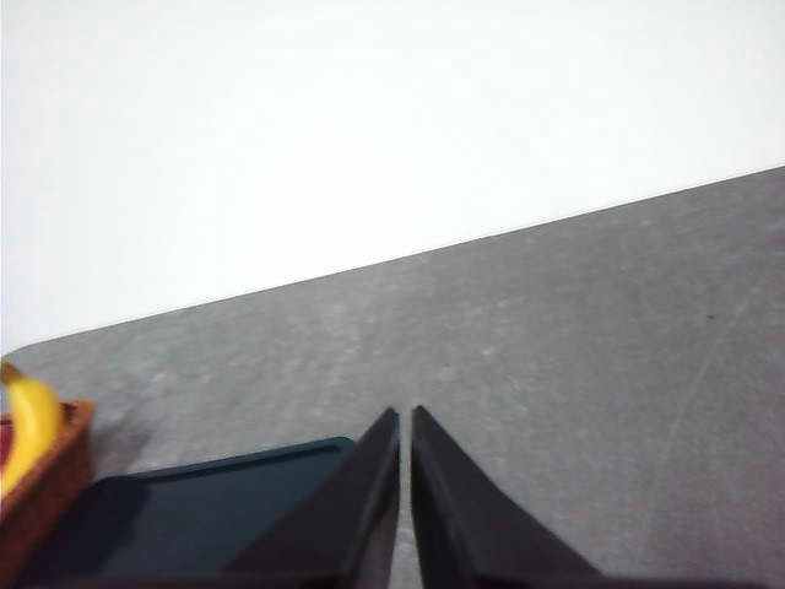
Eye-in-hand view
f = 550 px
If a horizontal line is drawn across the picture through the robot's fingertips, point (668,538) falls below it.
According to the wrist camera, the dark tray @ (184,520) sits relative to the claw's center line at 24.6 cm down.
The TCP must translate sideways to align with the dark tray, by 16.7 cm to the left.
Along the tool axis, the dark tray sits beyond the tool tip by 23.1 cm.
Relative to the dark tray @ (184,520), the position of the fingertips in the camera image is higher.
